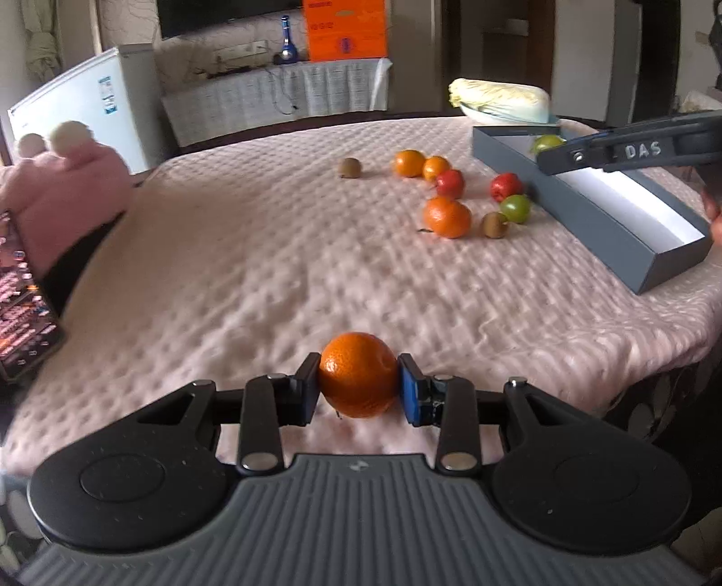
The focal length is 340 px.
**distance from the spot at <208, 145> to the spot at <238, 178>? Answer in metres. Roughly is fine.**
1.5

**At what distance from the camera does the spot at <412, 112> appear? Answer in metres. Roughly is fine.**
2.1

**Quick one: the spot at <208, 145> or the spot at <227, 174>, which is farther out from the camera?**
spot at <208, 145>

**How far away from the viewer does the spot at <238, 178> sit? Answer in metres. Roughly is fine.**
0.4

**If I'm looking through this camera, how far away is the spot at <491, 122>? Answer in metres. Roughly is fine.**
0.5

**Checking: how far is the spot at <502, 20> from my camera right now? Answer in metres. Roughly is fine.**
2.6

